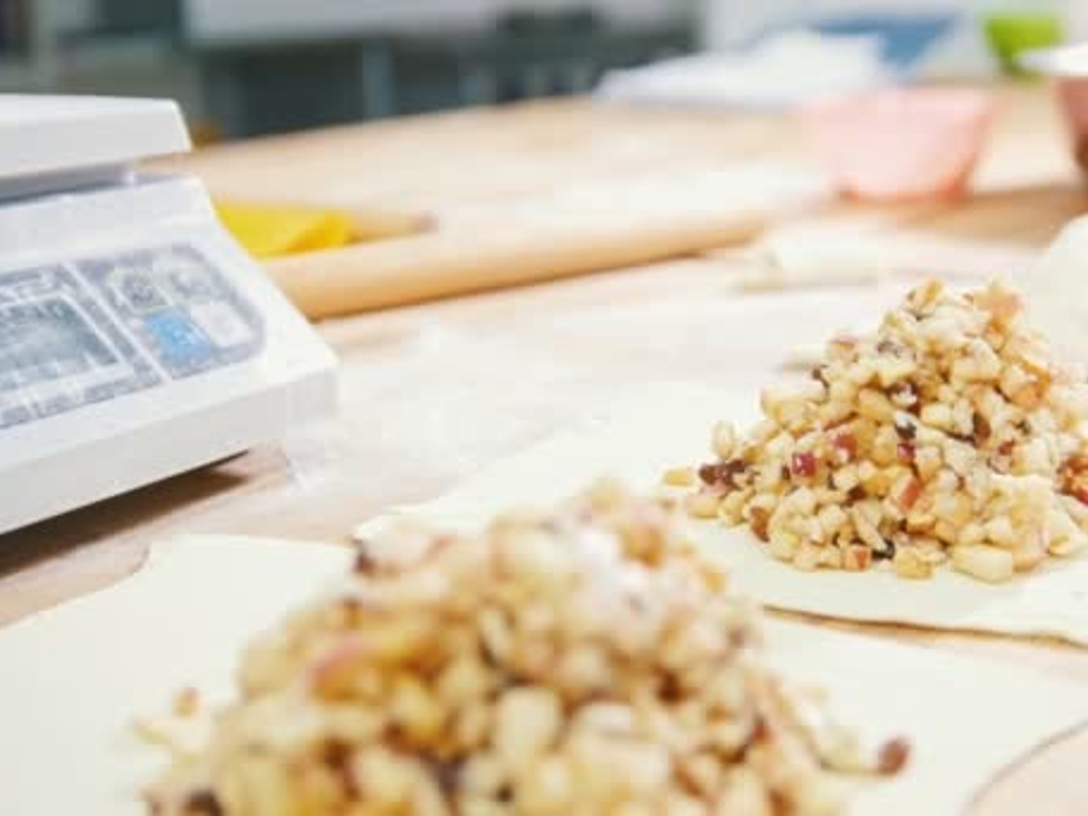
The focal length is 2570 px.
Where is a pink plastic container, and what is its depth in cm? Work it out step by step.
Position in the image: (900, 139)
Edges: (812, 144), (984, 137)
Size in the image = √((984 - 812)² + (144 - 137)²) = 172 px
True size ≈ 12.6 cm
Depth = focal length · true size / size in the image = 2570 · 12.6 / 172 = 188.3 cm
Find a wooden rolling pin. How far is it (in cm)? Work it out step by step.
Position in the image: (545, 242)
Edges: (287, 289), (826, 189)
Size in the image = √((826 - 287)² + (289 - 189)²) = 548 px
True size ≈ 35.0 cm
Depth = focal length · true size / size in the image = 2570 · 35.0 / 548 = 164.1 cm
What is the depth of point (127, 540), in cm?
119.3
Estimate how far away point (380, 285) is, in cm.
154.8
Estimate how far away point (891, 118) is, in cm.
189.2
